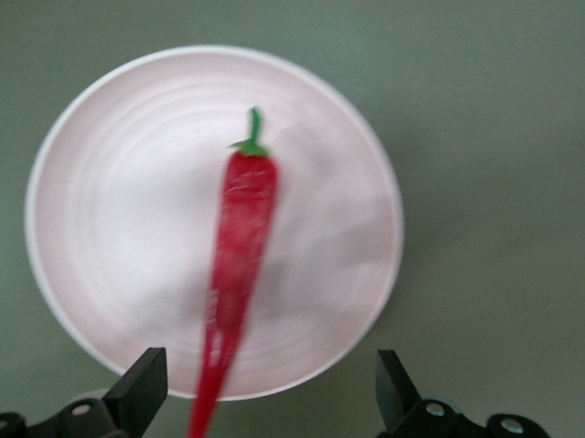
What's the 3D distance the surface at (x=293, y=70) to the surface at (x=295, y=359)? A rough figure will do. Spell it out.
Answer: one hundred sixty-five millimetres
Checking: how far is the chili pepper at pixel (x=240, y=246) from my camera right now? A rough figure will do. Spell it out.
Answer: one hundred ninety-nine millimetres
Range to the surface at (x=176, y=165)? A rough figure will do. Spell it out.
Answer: one hundred ninety-one millimetres
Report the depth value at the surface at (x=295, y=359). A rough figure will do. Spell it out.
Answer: two hundred eighteen millimetres
